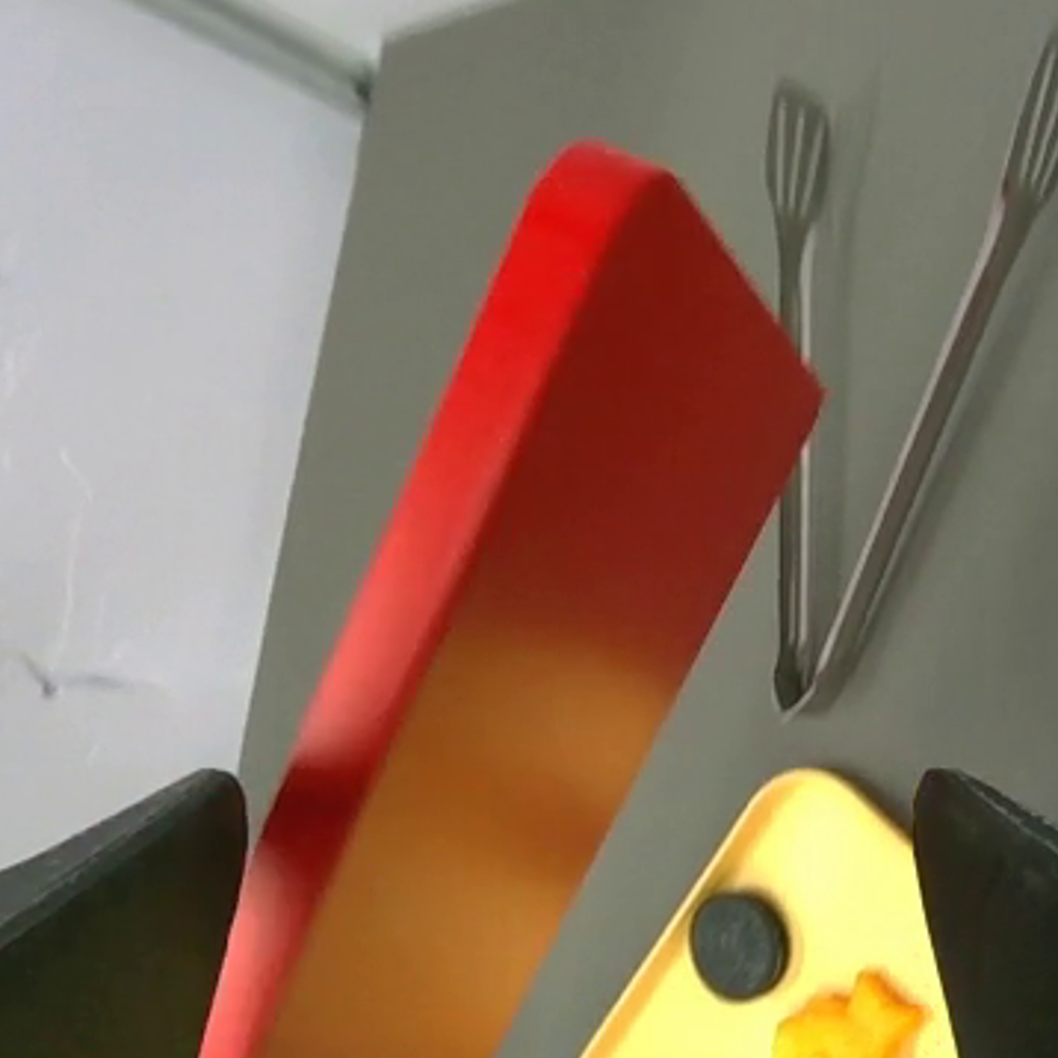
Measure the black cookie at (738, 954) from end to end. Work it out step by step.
Real size ≈ 4.5 cm
Edge pixels: (738, 891), (738, 1000)
Size in pixels = 1000 − 891 = 109 px
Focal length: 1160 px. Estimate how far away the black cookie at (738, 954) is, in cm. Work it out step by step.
Depth = focal length × real size ÷ size in pixels = 1160 × 4.5 ÷ 109 = 47.9 cm
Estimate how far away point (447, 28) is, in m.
0.759
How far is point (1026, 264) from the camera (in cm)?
44.9
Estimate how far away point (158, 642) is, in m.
0.841
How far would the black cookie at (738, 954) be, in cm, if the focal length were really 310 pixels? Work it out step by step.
Depth = focal length × real size ÷ size in pixels = 310 × 4.5 ÷ 109 = 12.8 cm
